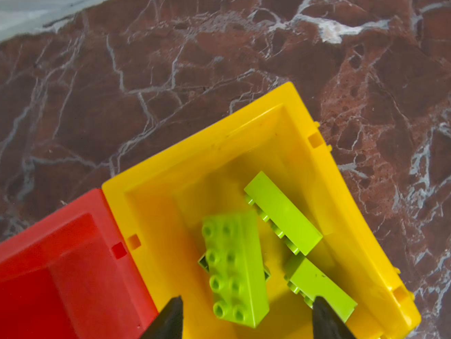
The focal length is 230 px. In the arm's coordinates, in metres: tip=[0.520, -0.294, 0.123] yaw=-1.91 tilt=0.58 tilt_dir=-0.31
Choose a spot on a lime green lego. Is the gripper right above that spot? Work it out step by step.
Lime green lego: at (236, 266)
Going straight down, the gripper lands at: (246, 273)
Error right in the picture ≈ -0.006 m
Error up in the picture ≈ 0.003 m
Picture right, in the arm's axes = (cos(yaw), sin(yaw)) = (cos(-1.91), sin(-1.91)) = (-0.333, -0.943)
Picture up, in the arm's axes = (-sin(yaw), cos(yaw)) = (0.943, -0.333)
Move = error right × picture right + error up × picture up = -0.006 × (-0.333, -0.943) + 0.003 × (0.943, -0.333) = (0.005, 0.005) m
Target = tip + move = (0.520, -0.294) + (0.005, 0.005) = (0.525, -0.289) m
Length of the move = √(0.005² + 0.005²) = 0.007 m
Lined up (within 0.02 m)? 0.007 < 0.02, so yes
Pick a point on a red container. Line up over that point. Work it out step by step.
Red container: at (26, 295)
Going straight down, the gripper lands at: (246, 273)
Error right in the picture ≈ -0.170 m
Error up in the picture ≈ -0.023 m
Picture right, in the arm's axes = (cos(yaw), sin(yaw)) = (cos(-1.91), sin(-1.91)) = (-0.333, -0.943)
Picture up, in the arm's axes = (-sin(yaw), cos(yaw)) = (0.943, -0.333)
Move = error right × picture right + error up × picture up = -0.170 × (-0.333, -0.943) + (-0.023) × (0.943, -0.333) = (0.035, 0.168) m
Target = tip + move = (0.520, -0.294) + (0.035, 0.168) = (0.555, -0.126) m
Length of the move = √(0.035² + 0.168²) = 0.172 m
Lined up to begin with (within 0.02 m)? 0.172 ≥ 0.02, so no
